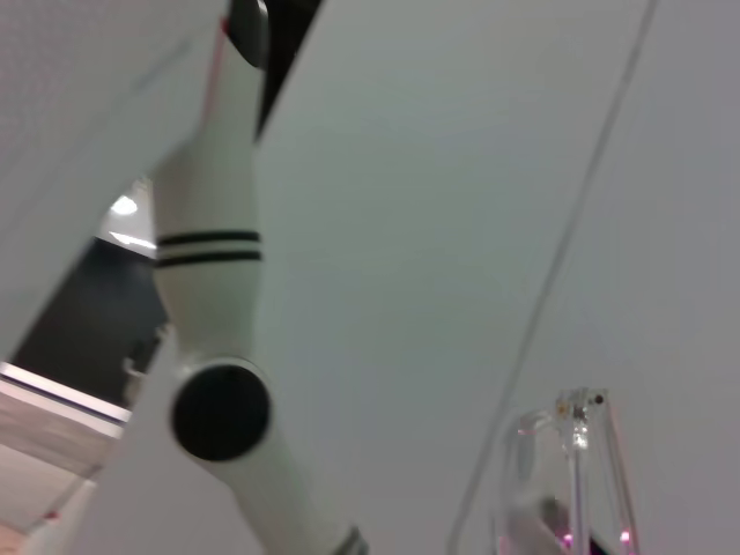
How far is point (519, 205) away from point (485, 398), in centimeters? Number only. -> 21.6
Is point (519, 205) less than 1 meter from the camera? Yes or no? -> Yes.
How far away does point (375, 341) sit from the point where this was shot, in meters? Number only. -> 0.741
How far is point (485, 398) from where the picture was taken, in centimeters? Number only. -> 73.7
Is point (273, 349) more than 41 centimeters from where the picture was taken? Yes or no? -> Yes.
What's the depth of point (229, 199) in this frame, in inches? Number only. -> 16.2
